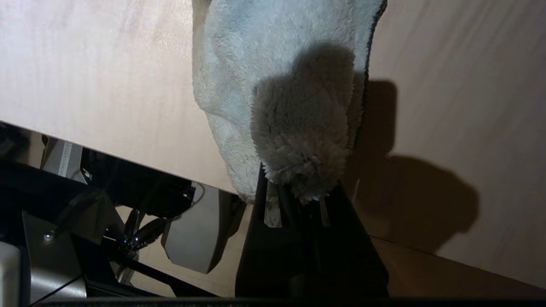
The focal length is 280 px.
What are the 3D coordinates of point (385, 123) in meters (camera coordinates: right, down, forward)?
(0.077, -0.022, 0.188)

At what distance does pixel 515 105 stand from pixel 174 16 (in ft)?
0.749

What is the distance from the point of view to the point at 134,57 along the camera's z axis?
0.585 feet

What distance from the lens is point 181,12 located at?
0.170 metres

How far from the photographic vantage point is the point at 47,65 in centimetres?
18.0

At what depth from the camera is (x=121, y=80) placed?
0.183 meters

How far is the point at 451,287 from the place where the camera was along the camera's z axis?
23.0 centimetres

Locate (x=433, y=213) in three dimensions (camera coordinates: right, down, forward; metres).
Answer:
(0.121, 0.044, 0.207)

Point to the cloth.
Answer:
(281, 85)

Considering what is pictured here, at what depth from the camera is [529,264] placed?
0.215 meters

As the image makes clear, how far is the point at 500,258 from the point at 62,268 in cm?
39.1

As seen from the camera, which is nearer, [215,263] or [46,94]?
[46,94]

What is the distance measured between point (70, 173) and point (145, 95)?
0.893 m

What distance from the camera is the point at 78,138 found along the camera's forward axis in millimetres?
194

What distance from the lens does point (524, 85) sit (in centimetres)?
17.5

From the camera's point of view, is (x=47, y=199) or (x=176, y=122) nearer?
(x=176, y=122)

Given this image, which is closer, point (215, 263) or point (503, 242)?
point (503, 242)

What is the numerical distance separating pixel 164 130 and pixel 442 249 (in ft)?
0.759
